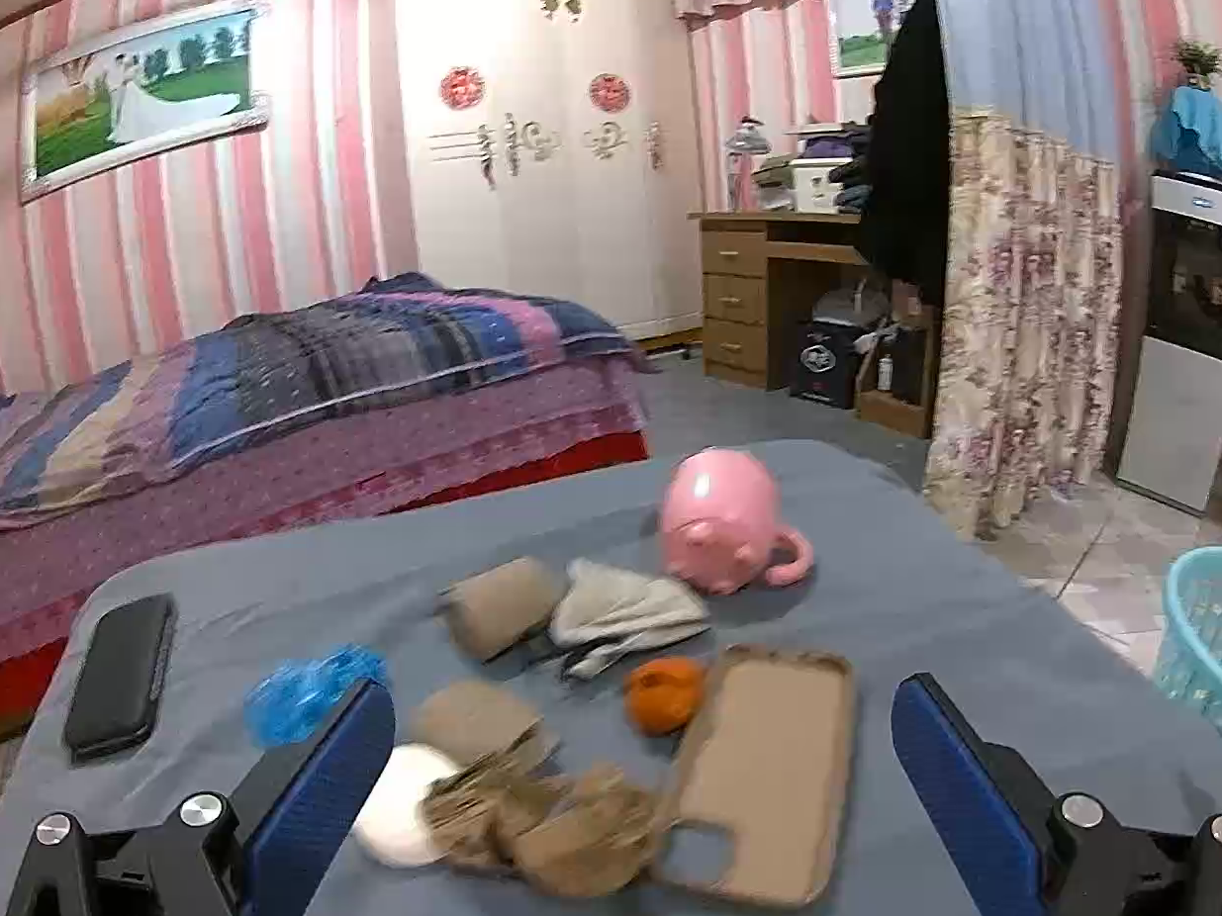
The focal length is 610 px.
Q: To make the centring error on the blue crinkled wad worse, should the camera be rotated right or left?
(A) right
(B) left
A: (A)
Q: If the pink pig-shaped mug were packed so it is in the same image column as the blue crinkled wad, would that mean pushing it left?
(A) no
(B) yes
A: (B)
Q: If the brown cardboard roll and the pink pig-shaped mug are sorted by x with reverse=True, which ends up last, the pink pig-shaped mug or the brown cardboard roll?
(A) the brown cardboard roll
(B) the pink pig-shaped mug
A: (A)
